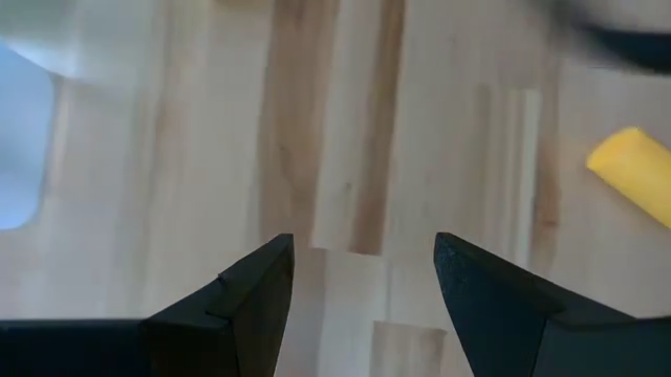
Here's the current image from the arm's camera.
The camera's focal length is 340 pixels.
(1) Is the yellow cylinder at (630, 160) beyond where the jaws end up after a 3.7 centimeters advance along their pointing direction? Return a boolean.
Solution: True
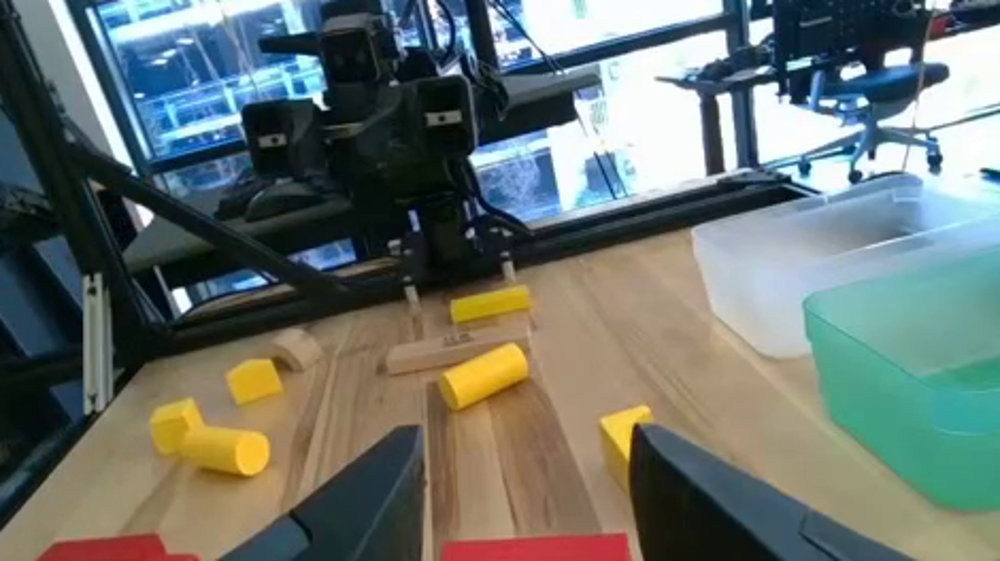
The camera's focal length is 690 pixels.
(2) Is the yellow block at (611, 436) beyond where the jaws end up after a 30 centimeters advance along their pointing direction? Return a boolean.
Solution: False
